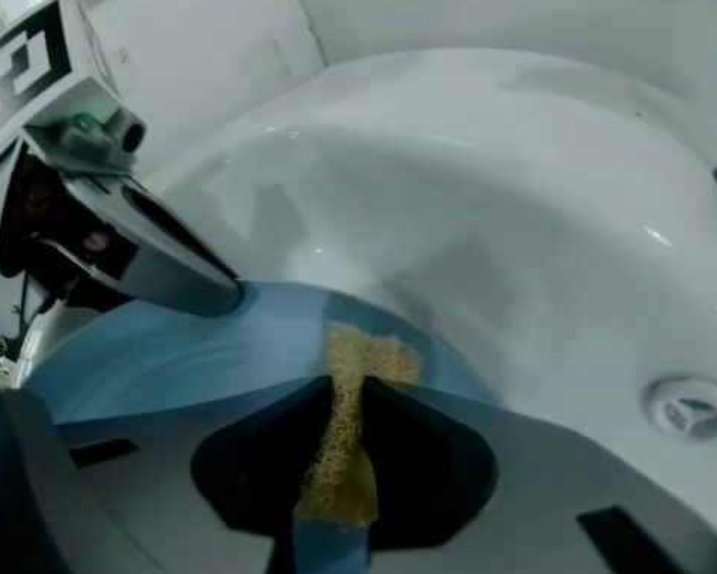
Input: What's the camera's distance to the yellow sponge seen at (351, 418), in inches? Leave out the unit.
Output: 4.1
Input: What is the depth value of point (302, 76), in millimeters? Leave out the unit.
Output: 217
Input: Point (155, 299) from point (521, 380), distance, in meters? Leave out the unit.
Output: 0.163
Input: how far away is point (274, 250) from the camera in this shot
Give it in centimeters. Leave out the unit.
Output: 19.2
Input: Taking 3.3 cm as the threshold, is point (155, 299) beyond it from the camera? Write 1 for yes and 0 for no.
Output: 1
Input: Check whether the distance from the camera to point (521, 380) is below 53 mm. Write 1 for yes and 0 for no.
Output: 0
